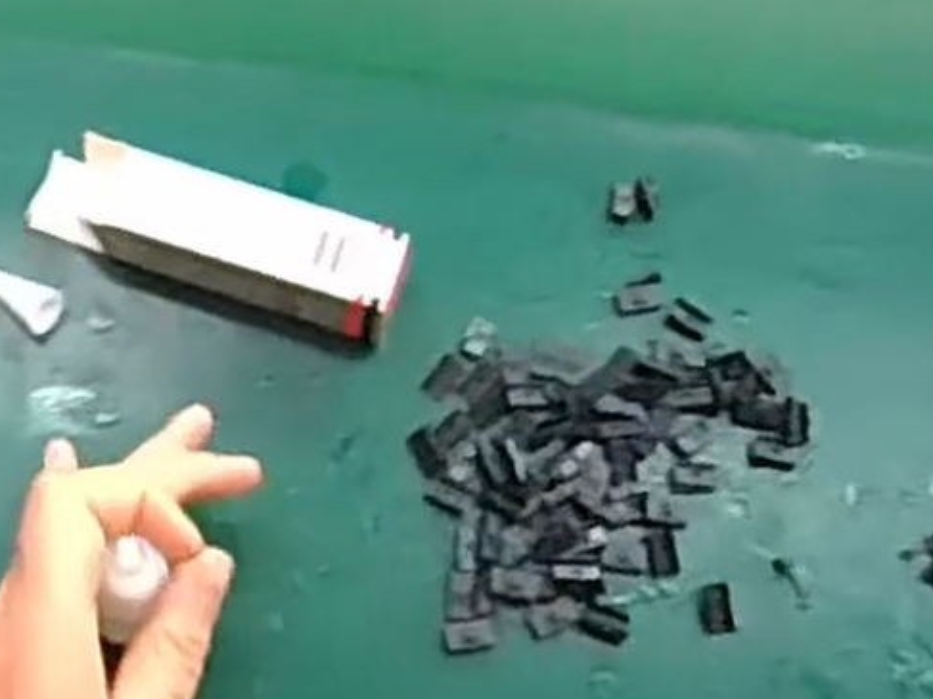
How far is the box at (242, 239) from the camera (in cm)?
46.2
